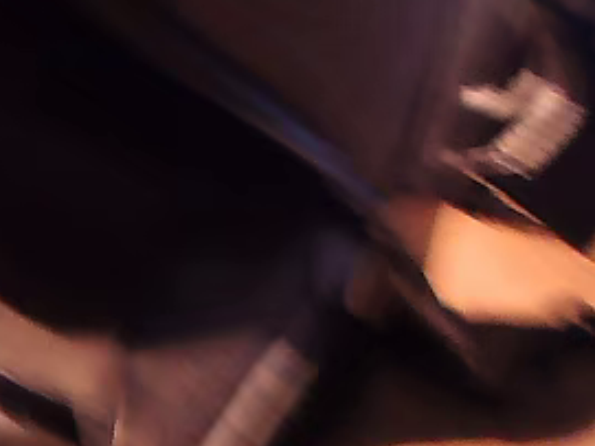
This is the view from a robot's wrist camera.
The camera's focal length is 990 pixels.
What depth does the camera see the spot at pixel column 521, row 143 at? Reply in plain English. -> The distance between the lens and the spot at pixel column 521, row 143 is 60.0 cm.
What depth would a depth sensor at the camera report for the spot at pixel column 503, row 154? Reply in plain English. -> Relative to the camera, the spot at pixel column 503, row 154 sits at a depth of 59.1 cm.
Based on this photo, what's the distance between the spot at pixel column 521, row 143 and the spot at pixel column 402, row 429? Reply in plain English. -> The straight-line distance between the spot at pixel column 521, row 143 and the spot at pixel column 402, row 429 is 21.2 cm.
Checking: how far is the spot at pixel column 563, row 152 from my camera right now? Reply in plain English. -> The camera sees the spot at pixel column 563, row 152 at a depth of 61.3 cm.
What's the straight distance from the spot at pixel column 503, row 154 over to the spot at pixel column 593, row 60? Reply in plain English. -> From the spot at pixel column 503, row 154 to the spot at pixel column 593, row 60 it is 11.2 cm.
